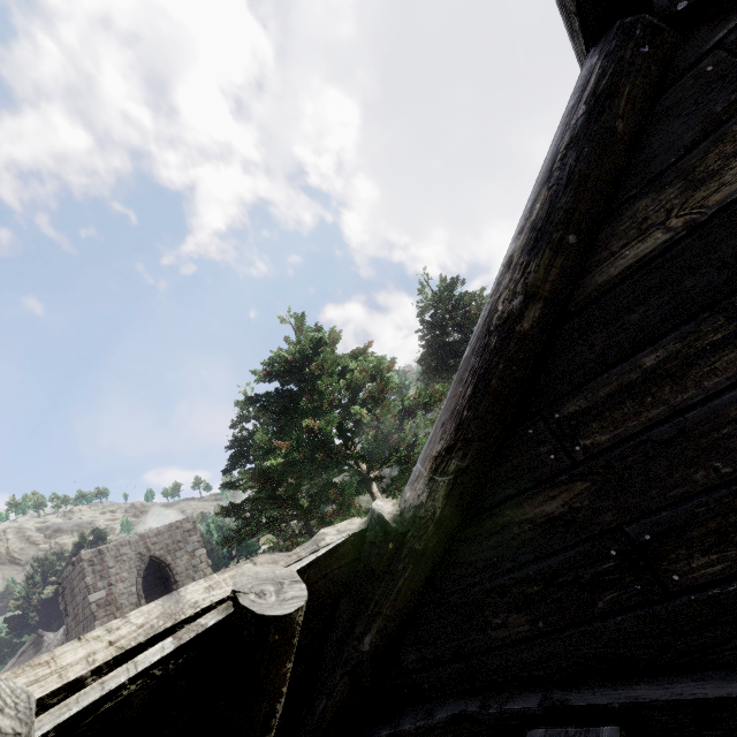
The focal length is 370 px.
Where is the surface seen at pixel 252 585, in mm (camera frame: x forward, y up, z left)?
(1448, -853, 455)

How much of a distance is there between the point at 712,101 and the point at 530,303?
108 centimetres

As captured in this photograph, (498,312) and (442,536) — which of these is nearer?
(498,312)

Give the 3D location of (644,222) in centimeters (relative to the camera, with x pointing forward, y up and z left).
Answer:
(167, 66, -125)

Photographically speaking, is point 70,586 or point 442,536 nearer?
point 442,536

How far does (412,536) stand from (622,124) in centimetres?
225

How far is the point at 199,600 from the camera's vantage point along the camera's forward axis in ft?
4.49

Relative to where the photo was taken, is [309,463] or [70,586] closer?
[309,463]

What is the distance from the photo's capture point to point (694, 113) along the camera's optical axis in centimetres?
160

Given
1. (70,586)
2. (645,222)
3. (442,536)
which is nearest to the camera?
(645,222)

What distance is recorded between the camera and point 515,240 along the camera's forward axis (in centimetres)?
194

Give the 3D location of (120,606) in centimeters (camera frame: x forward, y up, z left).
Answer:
(1859, -1200, 1252)

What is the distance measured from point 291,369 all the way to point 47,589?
185 ft

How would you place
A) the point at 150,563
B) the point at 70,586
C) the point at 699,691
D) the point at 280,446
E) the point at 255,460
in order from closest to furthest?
the point at 699,691 → the point at 280,446 → the point at 255,460 → the point at 70,586 → the point at 150,563

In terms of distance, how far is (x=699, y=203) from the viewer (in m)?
1.56

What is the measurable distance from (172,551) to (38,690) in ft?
82.8

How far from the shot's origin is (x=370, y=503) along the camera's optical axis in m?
41.3

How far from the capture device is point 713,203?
1536 millimetres

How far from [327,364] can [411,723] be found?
715 cm

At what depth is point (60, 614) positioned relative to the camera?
47000 mm

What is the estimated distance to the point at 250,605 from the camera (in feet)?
4.43

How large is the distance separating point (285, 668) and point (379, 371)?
7.41m

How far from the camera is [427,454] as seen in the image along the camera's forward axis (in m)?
2.09
